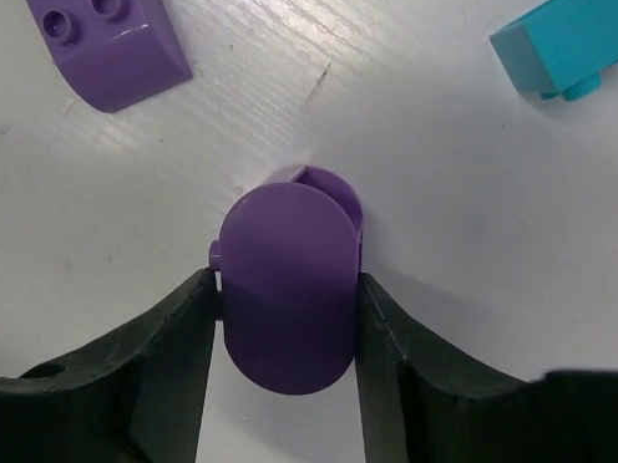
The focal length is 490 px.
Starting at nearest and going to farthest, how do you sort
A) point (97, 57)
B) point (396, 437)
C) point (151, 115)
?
1. point (396, 437)
2. point (97, 57)
3. point (151, 115)

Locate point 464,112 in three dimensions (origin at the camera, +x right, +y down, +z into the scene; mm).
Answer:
(46, -35, 145)

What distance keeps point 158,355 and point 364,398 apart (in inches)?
2.16

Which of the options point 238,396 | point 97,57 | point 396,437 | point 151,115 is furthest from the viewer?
point 238,396

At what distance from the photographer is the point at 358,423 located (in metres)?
0.179

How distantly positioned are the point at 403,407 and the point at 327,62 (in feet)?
0.345

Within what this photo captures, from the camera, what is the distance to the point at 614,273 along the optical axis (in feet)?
0.506

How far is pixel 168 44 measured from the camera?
5.40 inches

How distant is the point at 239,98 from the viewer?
0.150m

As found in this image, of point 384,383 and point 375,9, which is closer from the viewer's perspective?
point 384,383

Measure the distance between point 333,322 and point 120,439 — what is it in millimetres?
72

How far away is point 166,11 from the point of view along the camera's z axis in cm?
14.4

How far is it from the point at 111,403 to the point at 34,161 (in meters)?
0.125

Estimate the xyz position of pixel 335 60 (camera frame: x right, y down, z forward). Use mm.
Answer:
(8, -51, 144)

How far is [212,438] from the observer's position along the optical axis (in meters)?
0.188

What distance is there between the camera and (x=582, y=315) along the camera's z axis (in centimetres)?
15.9

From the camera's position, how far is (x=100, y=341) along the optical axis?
0.301 ft

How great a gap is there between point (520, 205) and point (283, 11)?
0.092 meters

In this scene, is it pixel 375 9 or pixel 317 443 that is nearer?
pixel 375 9

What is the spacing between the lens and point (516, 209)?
0.152m

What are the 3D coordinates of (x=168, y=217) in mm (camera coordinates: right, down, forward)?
(-47, -5, 164)

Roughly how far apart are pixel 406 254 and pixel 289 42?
75 mm

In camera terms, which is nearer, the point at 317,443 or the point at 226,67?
the point at 226,67
